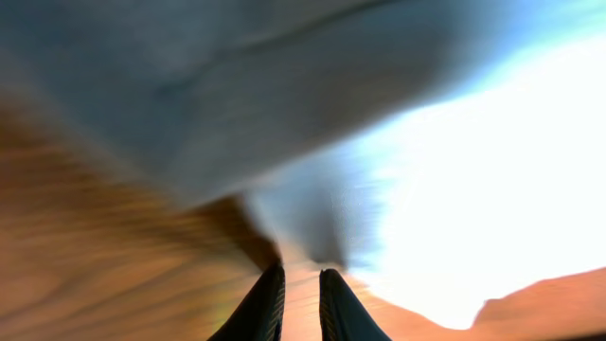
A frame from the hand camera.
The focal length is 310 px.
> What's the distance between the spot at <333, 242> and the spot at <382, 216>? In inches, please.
About 0.7 inches.
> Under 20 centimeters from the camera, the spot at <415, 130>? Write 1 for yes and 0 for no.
1
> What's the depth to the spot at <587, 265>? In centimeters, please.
About 13.5 centimeters.
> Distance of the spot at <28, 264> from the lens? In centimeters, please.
About 7.4 centimeters.
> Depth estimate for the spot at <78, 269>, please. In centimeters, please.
About 7.9 centimeters.
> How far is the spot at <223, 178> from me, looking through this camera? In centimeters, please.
About 6.6 centimeters.
